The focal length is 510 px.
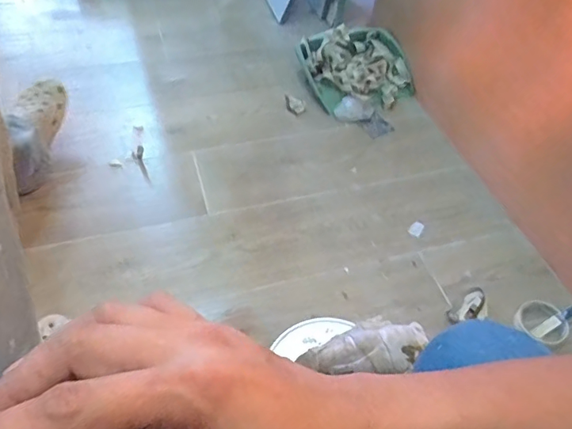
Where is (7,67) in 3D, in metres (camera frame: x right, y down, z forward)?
(-0.737, -0.389, 1.343)

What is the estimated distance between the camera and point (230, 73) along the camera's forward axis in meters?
1.41

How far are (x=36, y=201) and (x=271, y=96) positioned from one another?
61.5 cm

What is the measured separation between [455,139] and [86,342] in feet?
4.13

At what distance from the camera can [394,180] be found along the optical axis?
114.3 cm

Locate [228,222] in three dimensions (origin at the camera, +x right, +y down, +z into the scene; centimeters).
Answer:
(-11.9, 1.7, 105.0)

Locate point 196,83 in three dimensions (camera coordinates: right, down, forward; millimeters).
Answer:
(-242, -353, 1366)

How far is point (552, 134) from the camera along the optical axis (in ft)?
3.20

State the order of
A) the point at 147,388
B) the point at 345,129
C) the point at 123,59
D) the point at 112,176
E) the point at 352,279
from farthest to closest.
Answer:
the point at 123,59
the point at 345,129
the point at 112,176
the point at 352,279
the point at 147,388

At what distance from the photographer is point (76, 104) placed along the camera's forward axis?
49.78 inches

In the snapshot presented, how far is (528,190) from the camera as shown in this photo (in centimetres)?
114.6

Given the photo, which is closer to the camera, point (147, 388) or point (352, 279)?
point (147, 388)

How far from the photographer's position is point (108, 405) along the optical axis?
183mm

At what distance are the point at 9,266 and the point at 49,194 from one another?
0.54m

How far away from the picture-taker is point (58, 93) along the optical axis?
1.11 meters

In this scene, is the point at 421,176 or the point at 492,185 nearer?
the point at 421,176

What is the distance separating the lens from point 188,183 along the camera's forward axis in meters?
1.13

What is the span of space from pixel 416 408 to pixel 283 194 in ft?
2.87

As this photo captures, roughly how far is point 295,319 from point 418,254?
291 millimetres

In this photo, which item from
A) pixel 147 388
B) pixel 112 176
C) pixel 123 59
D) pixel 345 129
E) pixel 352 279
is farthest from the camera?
pixel 123 59

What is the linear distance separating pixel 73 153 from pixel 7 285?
25.41 inches

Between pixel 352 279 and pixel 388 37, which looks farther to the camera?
pixel 388 37

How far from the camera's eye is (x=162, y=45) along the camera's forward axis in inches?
57.89
